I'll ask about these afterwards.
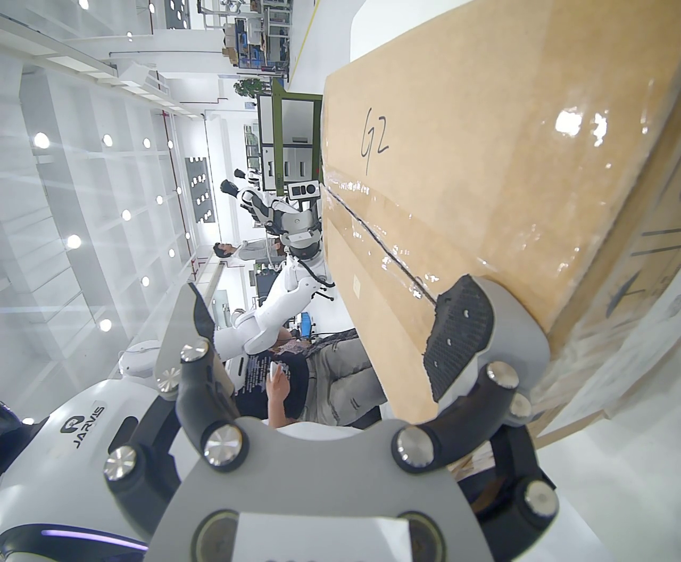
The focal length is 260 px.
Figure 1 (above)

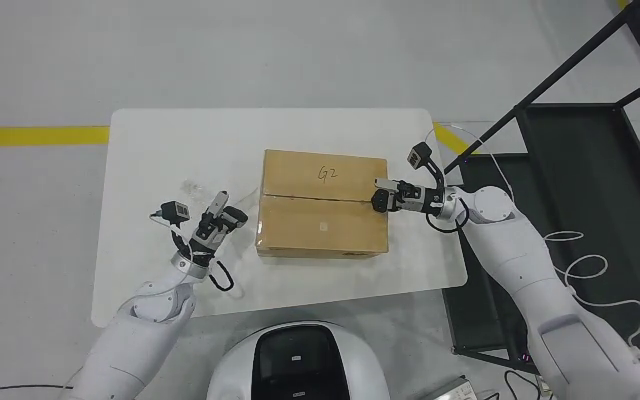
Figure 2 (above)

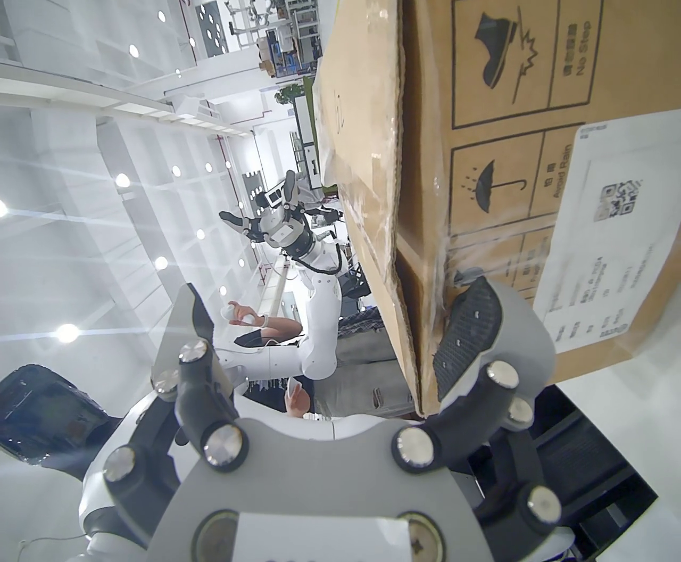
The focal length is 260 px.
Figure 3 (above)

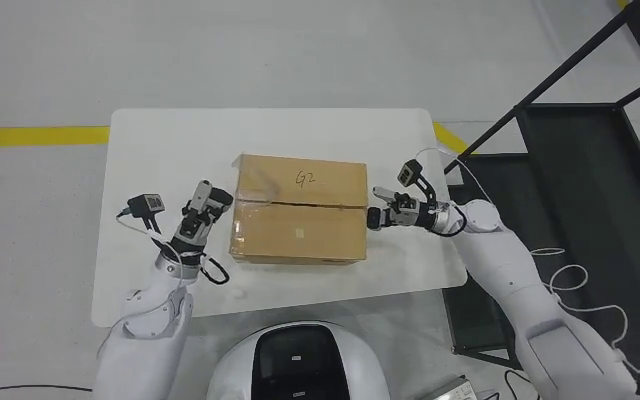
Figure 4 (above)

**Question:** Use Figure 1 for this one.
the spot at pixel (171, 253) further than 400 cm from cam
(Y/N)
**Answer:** Y

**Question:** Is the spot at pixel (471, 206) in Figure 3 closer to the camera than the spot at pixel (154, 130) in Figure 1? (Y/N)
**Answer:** Y

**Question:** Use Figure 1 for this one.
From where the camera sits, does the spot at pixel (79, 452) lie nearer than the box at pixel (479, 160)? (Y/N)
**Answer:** N

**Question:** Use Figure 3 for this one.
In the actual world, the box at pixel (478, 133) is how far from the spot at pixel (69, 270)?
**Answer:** 524 cm

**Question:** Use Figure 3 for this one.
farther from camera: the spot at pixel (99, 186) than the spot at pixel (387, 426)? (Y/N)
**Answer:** Y

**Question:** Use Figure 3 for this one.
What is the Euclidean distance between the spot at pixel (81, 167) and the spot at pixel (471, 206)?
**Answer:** 580 cm

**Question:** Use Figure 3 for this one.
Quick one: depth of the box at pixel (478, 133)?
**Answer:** 8 cm

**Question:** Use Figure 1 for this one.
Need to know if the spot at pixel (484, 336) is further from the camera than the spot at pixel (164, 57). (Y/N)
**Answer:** N

